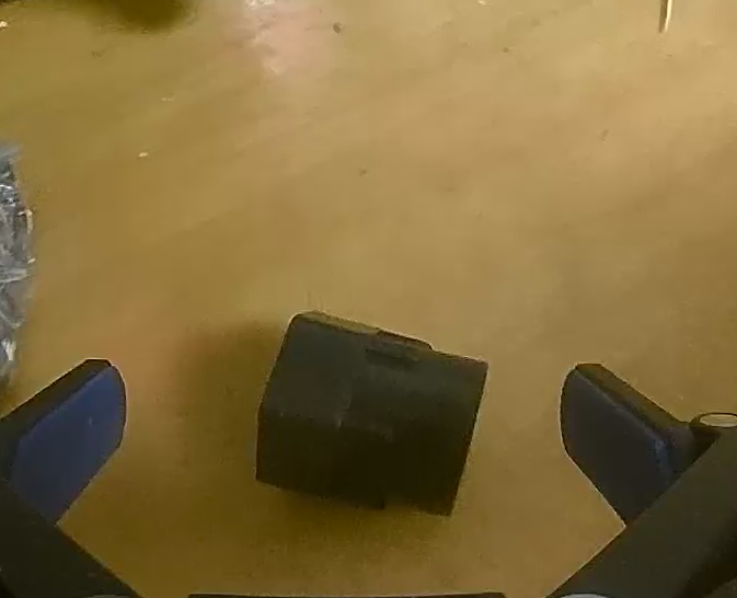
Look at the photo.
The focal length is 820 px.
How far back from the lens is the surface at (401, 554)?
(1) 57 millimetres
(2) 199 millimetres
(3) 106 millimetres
2
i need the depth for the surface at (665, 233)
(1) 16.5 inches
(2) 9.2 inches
2
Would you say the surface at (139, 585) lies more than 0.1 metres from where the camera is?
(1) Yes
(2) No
1
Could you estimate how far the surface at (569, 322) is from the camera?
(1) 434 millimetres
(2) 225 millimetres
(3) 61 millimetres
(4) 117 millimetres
2
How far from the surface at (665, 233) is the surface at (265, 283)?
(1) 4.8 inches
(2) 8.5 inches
1
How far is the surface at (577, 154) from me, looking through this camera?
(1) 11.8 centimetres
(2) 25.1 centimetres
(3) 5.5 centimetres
2
